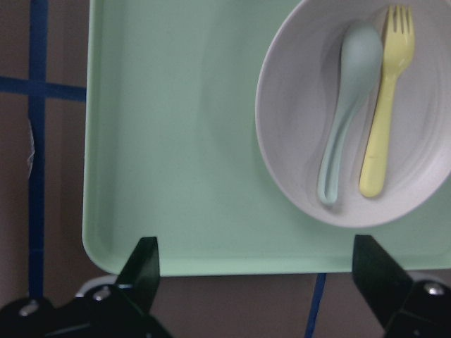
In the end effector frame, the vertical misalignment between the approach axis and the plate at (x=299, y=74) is 9 cm up.
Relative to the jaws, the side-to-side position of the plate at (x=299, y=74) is 4 cm to the right.
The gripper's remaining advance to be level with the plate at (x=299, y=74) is 12 cm.
